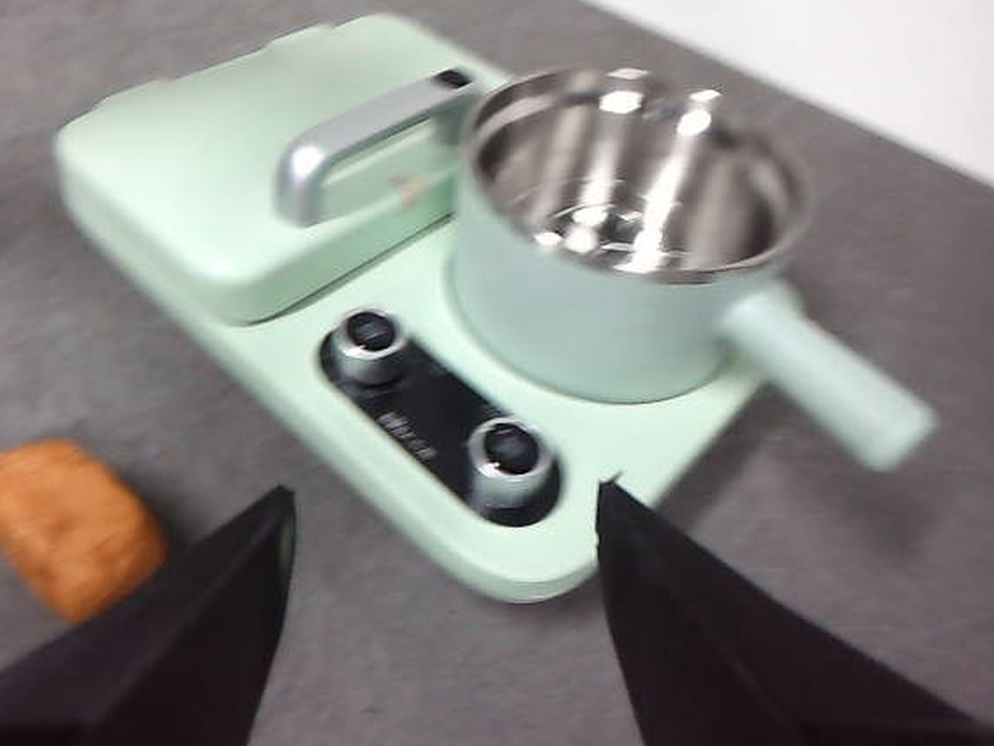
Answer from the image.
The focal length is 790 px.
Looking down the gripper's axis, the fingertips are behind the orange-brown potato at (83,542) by 0.156 m.
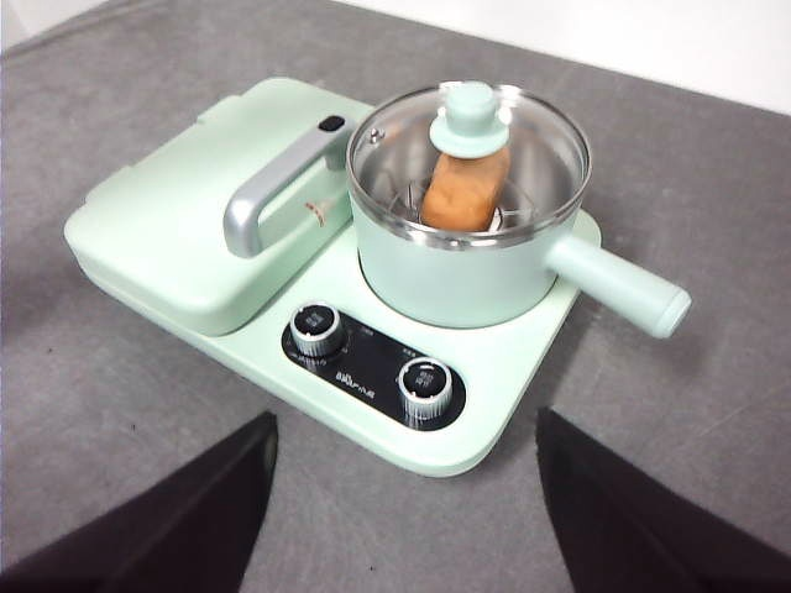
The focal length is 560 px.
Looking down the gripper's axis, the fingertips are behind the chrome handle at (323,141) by 0.314 m.
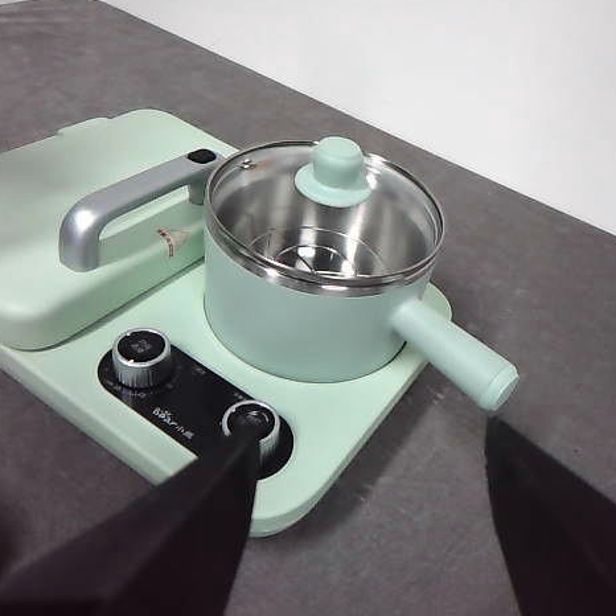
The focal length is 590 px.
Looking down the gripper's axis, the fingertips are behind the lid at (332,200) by 0.256 m.
